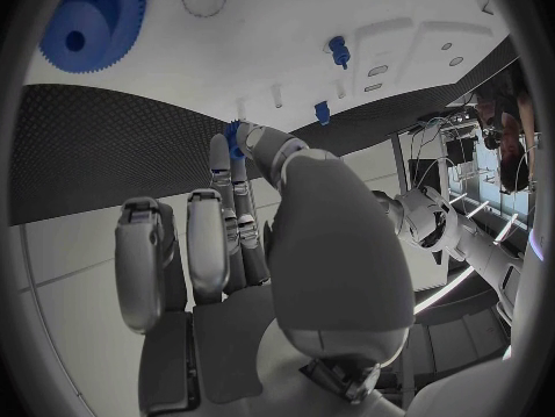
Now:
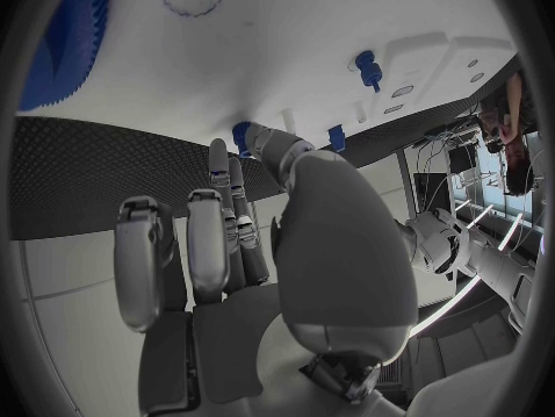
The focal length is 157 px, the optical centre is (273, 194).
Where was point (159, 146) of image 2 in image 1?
[168, 116]
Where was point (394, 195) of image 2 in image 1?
[387, 180]
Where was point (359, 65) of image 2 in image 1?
[331, 48]
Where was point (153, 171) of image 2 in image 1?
[160, 140]
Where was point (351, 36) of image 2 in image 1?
[321, 26]
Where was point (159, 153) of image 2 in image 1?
[168, 123]
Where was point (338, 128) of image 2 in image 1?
[323, 104]
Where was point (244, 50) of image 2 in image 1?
[239, 40]
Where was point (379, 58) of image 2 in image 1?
[349, 42]
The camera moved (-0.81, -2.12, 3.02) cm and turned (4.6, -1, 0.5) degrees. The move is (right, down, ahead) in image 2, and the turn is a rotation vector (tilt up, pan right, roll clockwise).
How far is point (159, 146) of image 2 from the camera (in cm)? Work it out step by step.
Same point in image 1: (168, 116)
Lens distortion: too large to triangulate
Depth by eye ≈ 12.5 cm
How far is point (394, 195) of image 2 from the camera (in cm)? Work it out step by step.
Same point in image 1: (387, 180)
Lens distortion: too large to triangulate
Depth by eye ≈ 110.7 cm
